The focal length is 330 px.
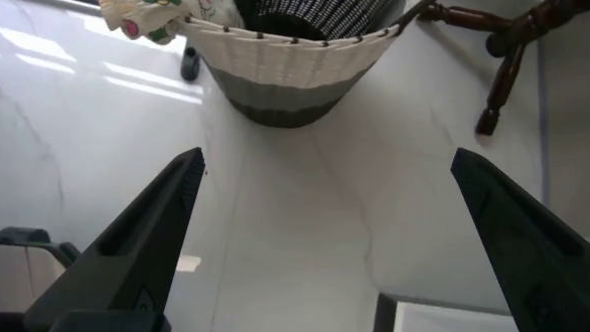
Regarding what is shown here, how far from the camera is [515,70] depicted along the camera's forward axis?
0.911 m

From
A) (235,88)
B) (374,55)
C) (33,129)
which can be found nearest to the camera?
(374,55)

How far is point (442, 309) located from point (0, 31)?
3.914 ft

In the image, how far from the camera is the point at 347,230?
0.859 meters

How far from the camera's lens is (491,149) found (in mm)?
1009

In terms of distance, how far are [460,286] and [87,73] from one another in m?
1.117

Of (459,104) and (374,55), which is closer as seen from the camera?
(374,55)

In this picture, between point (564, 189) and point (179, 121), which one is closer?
point (179, 121)

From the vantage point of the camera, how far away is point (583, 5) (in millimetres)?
734

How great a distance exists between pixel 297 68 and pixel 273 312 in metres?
0.590

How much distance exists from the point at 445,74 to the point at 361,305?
73.1cm

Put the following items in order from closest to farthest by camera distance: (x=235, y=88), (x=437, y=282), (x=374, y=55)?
(x=374, y=55) → (x=235, y=88) → (x=437, y=282)

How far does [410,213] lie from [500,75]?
19.09 inches

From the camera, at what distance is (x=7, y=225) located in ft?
2.188

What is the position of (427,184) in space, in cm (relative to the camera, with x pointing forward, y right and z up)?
(93.6, 38.5, -5.3)

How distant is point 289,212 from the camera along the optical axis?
827mm

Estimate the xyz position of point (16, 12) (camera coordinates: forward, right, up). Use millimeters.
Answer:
(722, -619, 342)

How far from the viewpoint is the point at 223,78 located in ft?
1.849

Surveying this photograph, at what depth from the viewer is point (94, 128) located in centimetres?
73.3

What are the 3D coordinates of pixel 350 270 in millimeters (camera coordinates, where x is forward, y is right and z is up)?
(847, 147, -272)

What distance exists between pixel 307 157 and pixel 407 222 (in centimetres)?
33.9

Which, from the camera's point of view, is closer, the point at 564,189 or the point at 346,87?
the point at 346,87

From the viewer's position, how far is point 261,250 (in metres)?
0.798
